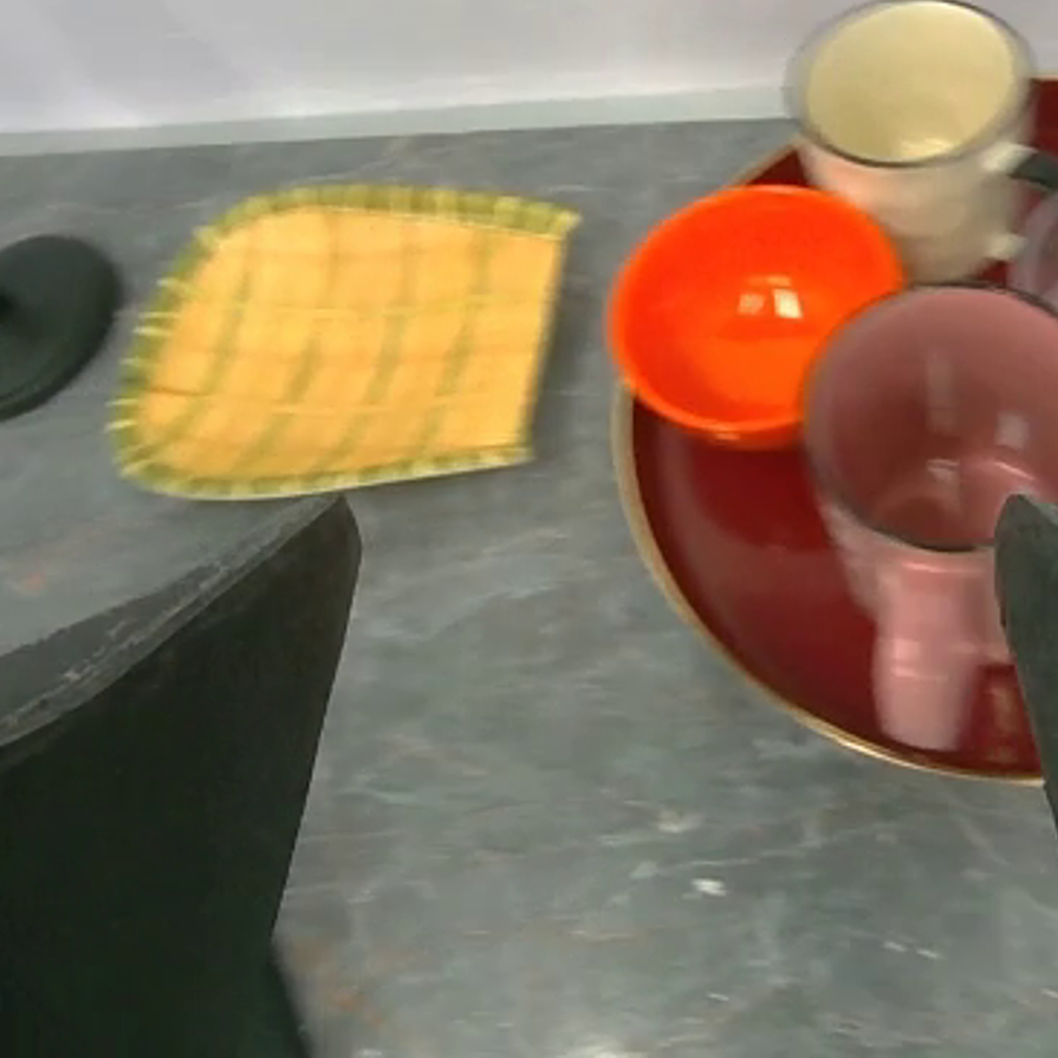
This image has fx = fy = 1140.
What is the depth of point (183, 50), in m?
0.64
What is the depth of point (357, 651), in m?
0.46
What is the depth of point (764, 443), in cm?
41.2
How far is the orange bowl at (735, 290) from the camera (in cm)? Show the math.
Real size ≈ 10.8 cm
Opposite edges: (666, 415), (820, 191)
Size in the image = √((820 − 666)² + (415 − 191)²) = 272 px
Distance = focal length × real size ÷ size in the image = 1140 × 10.8 ÷ 272 = 45.3 cm
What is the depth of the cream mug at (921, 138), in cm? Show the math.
Real size ≈ 8.6 cm
Opposite edges: (811, 180), (1031, 97)
Size in the image = √((1031 − 811)² + (180 − 97)²) = 235 px
Distance = focal length × real size ÷ size in the image = 1140 × 8.6 ÷ 235 = 41.7 cm
